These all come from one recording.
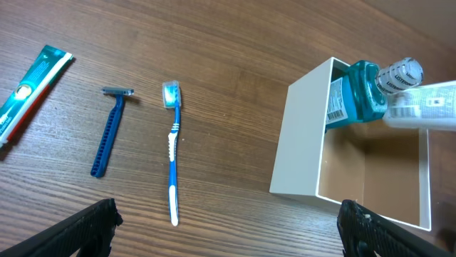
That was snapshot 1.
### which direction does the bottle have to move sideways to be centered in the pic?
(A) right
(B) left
B

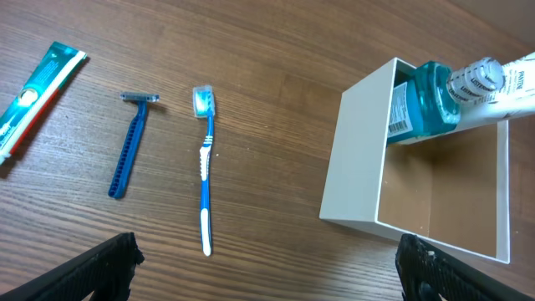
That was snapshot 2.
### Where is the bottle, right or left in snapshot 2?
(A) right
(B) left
A

